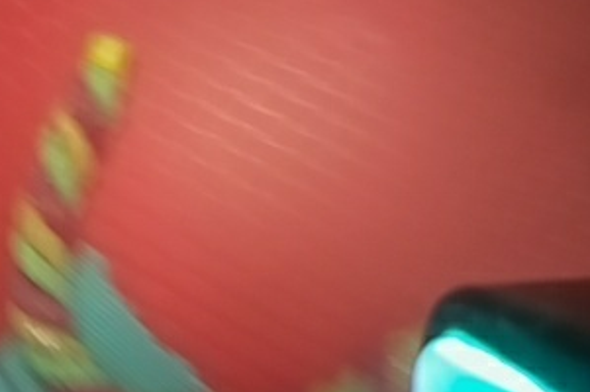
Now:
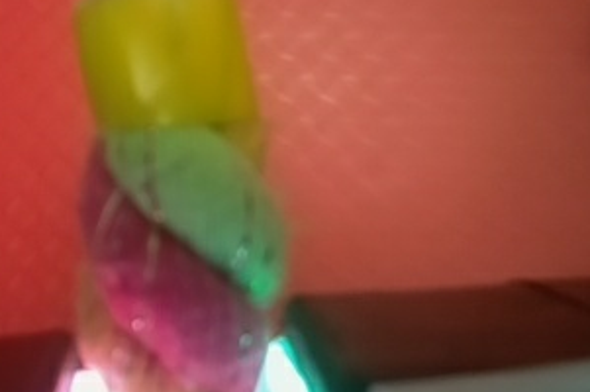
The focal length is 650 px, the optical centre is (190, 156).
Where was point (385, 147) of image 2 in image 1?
[354, 22]
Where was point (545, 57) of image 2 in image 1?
out of view
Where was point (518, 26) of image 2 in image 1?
out of view
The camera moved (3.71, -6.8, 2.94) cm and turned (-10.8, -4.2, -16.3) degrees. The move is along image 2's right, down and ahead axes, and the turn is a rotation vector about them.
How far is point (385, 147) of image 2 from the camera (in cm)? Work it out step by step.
Match in image 1: (354, 22)
Lens distortion: small
Without the rotation = (354, 22) rotated by (10.8, 4.2, 16.3) degrees = (467, -52)
Parallax in y = -52 - 147 = -199 px
Pixels from centre = -52 - 156 = -208 px
Depth = (focal length * move down - pixels from centre * move ahead) / parallax = (650 * (-6.8) - (-208) * 2.94) / (-199) = (-4420 - (-611.52)) / (-199) = -3808.48 / (-199) = 19.1 cm
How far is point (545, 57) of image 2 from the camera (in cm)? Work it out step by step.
Match in image 1: out of view, so can't triangulate
Depth by eye ~ 18.5 cm
